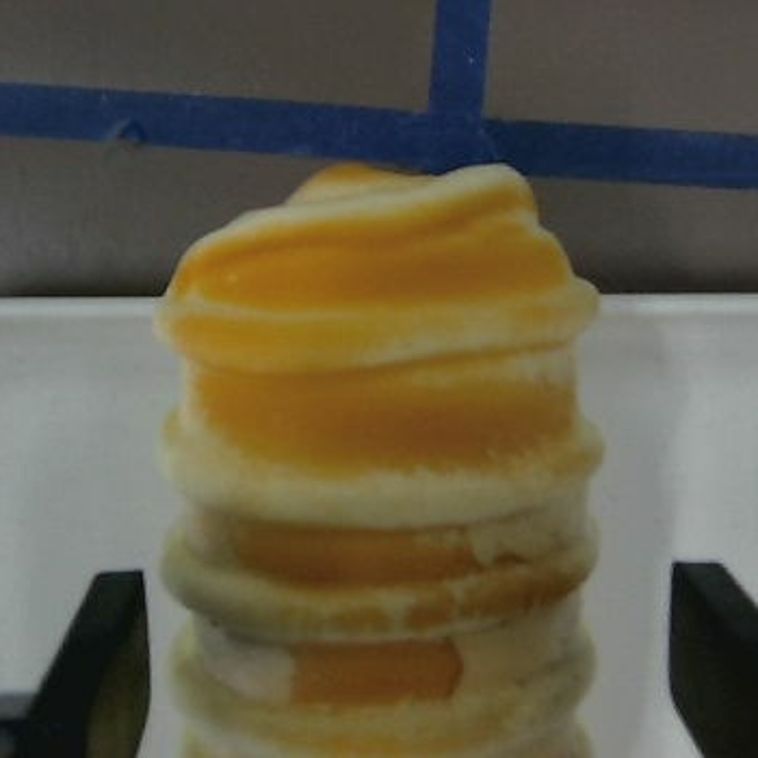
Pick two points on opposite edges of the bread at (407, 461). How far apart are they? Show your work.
True size: about 6.3 cm
Endpoints: (163, 461), (598, 461)
Size in the image = 598 - 163 = 435 px
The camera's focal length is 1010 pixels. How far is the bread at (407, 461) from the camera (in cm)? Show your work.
Distance from the camera = focal length * true size / size in the image = 1010 * 6.3 / 435 = 14.6 cm
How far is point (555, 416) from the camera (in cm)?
14.4
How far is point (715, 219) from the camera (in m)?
0.185
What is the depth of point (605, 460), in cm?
18.5
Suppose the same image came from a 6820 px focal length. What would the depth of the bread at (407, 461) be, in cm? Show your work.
Distance from the camera = focal length * true size / size in the image = 6820 * 6.3 / 435 = 98.8 cm
